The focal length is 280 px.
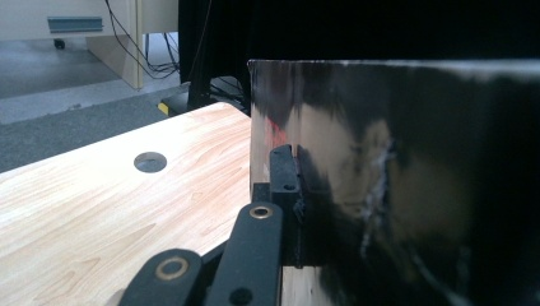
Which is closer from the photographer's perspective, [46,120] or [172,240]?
[172,240]

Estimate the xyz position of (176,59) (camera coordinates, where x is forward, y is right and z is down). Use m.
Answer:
(1.818, -0.622, -0.619)

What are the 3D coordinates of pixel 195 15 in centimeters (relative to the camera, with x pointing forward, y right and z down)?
(134.7, -36.8, -67.1)

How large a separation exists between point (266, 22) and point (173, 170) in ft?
4.036

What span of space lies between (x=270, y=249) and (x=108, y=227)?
35.7 cm

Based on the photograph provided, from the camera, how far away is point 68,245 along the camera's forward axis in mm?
316

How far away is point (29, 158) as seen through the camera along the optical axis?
42.95 inches

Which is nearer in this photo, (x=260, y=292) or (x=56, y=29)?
(x=260, y=292)

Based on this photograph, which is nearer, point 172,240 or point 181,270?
point 181,270

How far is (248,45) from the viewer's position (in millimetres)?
1556

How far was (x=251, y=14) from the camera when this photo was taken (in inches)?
58.00

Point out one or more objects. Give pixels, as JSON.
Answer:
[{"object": "magazine", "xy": [395, 177]}]

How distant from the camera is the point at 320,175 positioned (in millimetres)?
83

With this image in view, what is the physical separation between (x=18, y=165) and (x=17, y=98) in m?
0.470

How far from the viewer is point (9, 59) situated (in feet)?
5.018

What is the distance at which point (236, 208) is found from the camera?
0.419 metres

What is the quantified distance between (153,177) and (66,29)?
4.045 feet

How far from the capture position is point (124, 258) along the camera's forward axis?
1.055 feet
